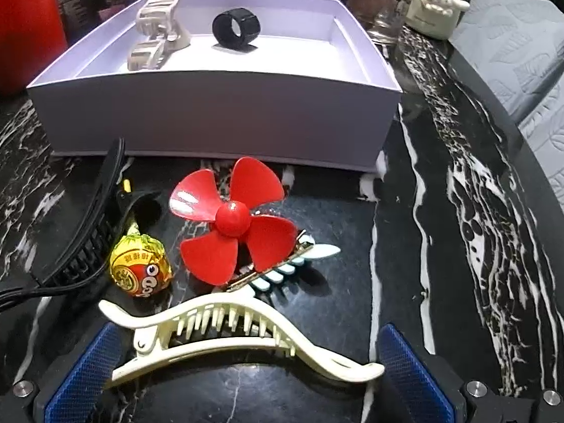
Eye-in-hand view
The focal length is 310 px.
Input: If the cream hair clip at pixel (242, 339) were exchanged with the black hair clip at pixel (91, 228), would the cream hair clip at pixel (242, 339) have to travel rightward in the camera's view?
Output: no
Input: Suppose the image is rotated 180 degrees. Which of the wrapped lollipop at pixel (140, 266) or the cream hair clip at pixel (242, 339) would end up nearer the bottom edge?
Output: the wrapped lollipop
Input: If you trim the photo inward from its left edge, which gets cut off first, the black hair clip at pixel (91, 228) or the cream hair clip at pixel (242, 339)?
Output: the black hair clip
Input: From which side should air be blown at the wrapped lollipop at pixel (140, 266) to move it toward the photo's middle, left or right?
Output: left
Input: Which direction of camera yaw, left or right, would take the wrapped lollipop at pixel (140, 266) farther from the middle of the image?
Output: right
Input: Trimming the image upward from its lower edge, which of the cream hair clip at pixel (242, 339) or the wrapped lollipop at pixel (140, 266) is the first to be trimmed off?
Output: the cream hair clip
